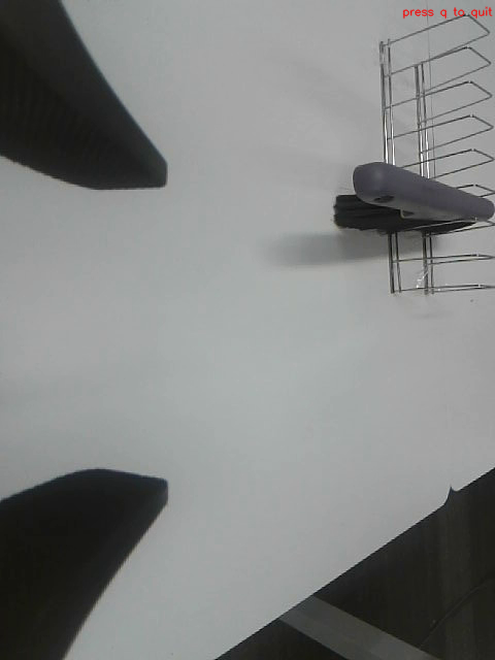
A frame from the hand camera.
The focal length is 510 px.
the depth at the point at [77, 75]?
0.079 m

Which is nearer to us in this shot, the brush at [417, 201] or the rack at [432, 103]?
the brush

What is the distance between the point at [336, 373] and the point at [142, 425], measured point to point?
0.240 m

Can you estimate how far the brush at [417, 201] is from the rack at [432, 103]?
0.334 m

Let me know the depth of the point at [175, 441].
0.416 m

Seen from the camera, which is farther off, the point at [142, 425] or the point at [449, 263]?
the point at [449, 263]

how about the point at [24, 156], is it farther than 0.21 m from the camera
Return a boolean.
false

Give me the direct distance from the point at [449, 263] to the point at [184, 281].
0.449 m

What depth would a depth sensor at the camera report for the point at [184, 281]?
0.424 m

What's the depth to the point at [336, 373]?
0.561 m

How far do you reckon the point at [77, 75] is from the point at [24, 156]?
0.028 m

